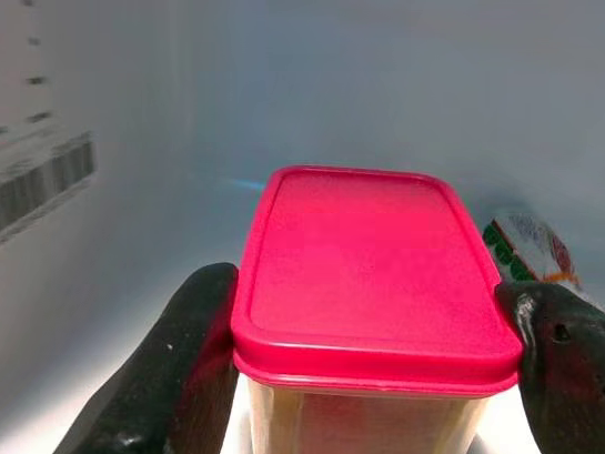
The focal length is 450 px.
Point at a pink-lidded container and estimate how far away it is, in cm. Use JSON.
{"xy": [375, 341], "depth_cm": 7.7}
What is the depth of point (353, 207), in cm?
12.0
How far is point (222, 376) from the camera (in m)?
0.079
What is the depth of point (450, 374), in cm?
7.8
